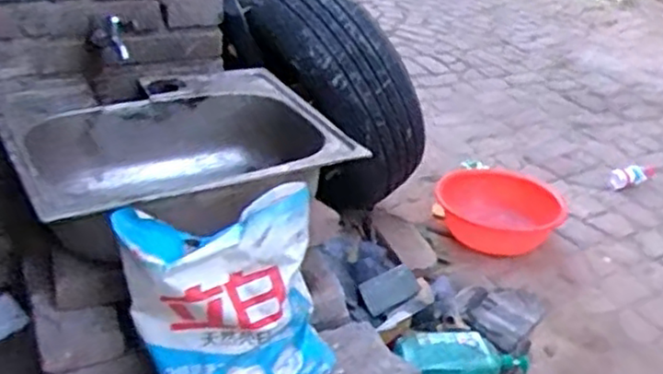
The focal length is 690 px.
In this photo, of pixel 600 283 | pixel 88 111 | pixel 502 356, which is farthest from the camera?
pixel 600 283

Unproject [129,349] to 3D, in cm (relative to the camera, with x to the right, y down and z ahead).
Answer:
(-33.0, 26.7, 116.0)

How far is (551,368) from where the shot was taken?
149.0cm

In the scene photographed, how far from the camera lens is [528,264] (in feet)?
6.107

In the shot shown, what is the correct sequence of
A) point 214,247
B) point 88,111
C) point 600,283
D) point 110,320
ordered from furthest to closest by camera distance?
point 600,283, point 88,111, point 110,320, point 214,247

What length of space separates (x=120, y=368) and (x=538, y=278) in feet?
3.703

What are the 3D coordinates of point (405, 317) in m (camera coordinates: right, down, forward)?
(0.161, 0.282, 1.478)

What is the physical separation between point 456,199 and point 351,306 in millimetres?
668

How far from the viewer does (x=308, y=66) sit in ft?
4.999

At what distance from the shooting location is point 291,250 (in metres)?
1.037

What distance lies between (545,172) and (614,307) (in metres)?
0.722

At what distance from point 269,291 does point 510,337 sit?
2.470 ft

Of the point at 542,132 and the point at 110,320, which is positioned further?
the point at 542,132

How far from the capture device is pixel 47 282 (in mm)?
1164

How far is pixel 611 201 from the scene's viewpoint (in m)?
2.162

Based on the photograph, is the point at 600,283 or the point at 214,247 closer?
the point at 214,247

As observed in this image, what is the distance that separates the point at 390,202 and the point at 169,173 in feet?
2.951

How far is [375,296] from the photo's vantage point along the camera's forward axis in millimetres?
1573

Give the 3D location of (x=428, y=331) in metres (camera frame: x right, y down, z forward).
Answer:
(0.218, 0.321, 1.512)

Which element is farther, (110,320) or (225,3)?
(225,3)

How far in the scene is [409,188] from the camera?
219.2 centimetres

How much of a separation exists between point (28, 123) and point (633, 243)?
1614 mm

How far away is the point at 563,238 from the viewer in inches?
74.63
